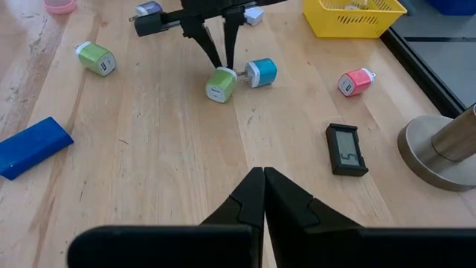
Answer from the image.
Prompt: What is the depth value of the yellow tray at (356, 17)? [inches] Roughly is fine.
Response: 16

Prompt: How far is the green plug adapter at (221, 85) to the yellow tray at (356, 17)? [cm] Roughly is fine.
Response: 28

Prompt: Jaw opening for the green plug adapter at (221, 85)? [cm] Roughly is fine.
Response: 3

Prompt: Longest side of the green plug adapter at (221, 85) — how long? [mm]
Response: 44

